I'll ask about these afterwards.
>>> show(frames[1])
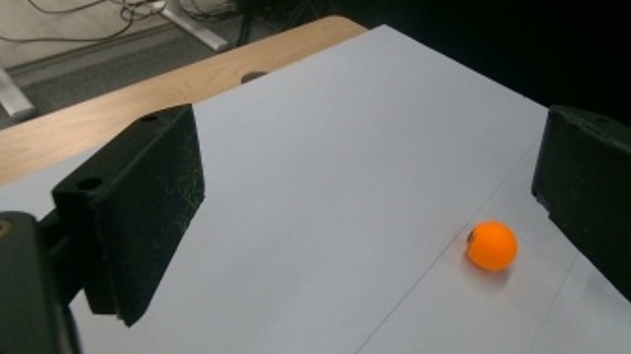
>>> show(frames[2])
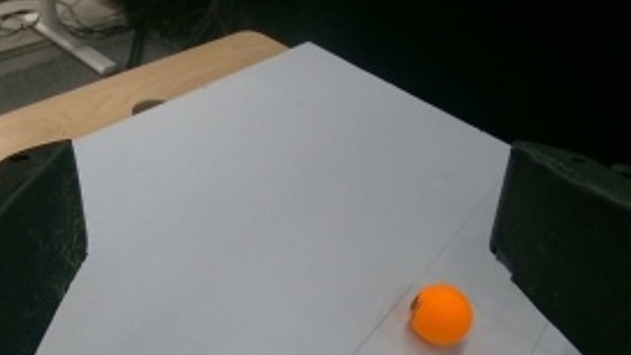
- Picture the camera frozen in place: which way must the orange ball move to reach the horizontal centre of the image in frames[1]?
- Left
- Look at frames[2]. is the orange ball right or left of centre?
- Right
